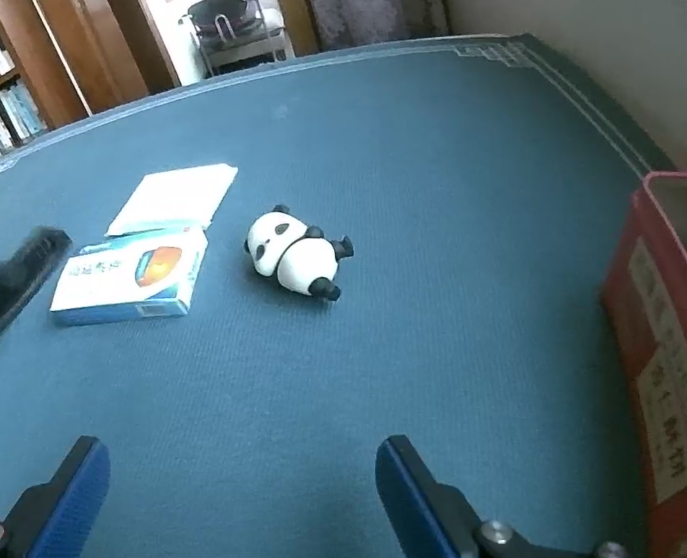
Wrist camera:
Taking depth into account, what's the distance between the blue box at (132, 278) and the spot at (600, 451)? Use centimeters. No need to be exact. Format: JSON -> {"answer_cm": 23}
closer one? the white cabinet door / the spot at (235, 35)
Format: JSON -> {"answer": null}
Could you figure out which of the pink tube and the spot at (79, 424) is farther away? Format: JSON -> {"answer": null}
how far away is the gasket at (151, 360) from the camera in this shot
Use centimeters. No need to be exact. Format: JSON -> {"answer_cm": null}
